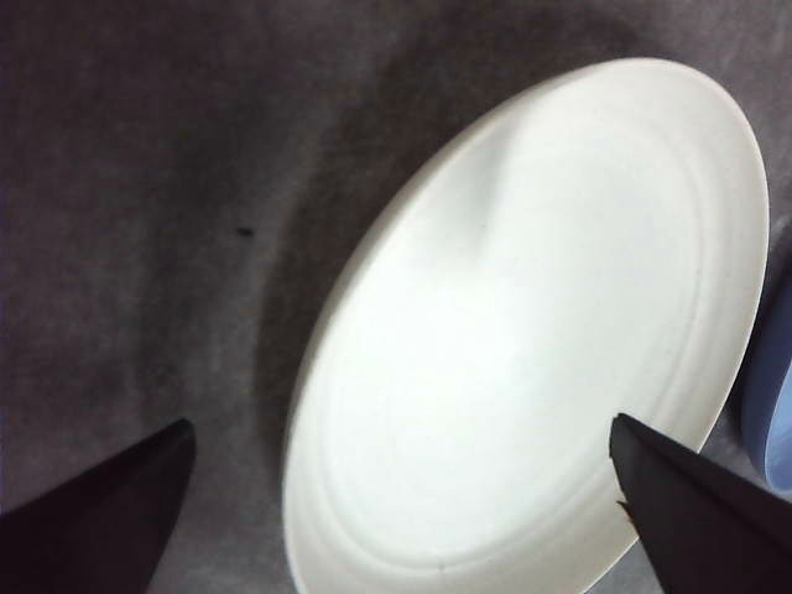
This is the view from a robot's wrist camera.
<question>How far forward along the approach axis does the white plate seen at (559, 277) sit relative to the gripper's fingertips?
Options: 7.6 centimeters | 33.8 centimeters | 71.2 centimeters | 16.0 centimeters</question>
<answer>7.6 centimeters</answer>
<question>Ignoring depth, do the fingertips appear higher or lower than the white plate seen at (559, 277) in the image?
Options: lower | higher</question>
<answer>lower</answer>
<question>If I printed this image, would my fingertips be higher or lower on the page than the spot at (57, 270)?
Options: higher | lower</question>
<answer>lower</answer>
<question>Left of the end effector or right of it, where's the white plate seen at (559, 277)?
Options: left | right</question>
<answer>right</answer>
